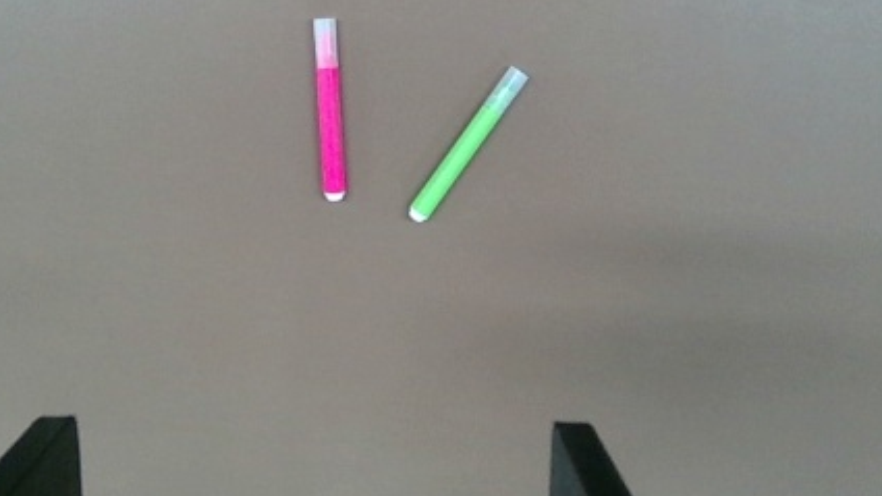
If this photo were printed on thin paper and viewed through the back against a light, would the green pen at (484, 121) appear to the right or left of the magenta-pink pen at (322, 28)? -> left
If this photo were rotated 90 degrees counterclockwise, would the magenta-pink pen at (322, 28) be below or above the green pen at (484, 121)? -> below
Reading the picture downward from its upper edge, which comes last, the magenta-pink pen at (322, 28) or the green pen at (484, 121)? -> the green pen
